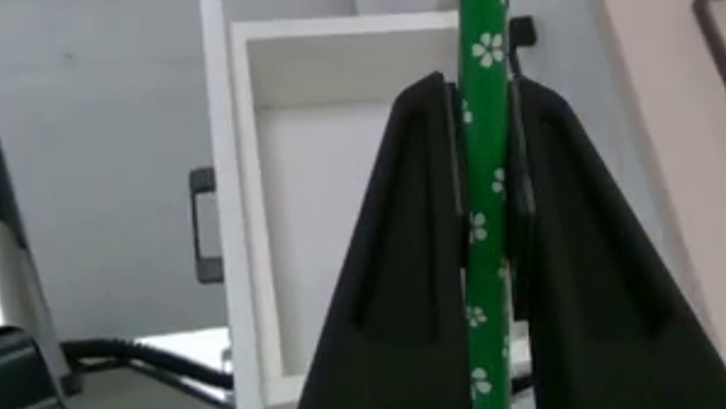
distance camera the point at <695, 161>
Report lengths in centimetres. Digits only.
37.8

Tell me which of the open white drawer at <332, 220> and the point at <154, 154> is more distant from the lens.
point at <154, 154>

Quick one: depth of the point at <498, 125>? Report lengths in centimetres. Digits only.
10.8

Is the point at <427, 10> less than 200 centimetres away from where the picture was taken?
Yes

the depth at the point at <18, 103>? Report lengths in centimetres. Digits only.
116.7

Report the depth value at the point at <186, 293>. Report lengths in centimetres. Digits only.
108.2

